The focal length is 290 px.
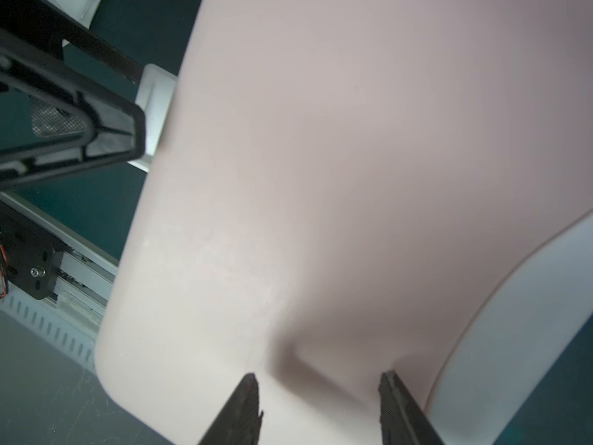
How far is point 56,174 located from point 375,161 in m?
0.102

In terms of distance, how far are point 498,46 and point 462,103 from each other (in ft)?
0.053

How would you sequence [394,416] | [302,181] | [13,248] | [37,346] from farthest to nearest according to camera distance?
[37,346], [13,248], [302,181], [394,416]

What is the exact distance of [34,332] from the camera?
1.184ft

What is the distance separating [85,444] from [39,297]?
0.609ft

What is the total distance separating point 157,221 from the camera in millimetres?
115

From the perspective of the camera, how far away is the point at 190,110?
0.104 metres

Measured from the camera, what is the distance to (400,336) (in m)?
0.097

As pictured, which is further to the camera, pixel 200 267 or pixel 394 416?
pixel 200 267

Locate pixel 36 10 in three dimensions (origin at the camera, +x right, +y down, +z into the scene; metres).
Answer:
(-0.118, -0.090, 0.140)

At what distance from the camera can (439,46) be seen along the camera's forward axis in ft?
0.270

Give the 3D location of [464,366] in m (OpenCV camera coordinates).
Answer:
(0.057, 0.045, 0.093)

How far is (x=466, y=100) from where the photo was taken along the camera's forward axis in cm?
8.2

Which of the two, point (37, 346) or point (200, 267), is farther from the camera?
point (37, 346)

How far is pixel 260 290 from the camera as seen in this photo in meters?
0.109

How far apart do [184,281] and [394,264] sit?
0.081 metres

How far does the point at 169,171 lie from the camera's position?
0.110 m

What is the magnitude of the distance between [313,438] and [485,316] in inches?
3.04

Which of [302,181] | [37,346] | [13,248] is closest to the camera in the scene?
[302,181]

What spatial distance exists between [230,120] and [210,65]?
18 millimetres

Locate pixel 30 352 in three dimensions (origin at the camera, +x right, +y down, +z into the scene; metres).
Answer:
(-0.326, 0.149, 0.369)

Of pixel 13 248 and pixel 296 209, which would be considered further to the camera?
pixel 13 248

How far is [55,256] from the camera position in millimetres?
318
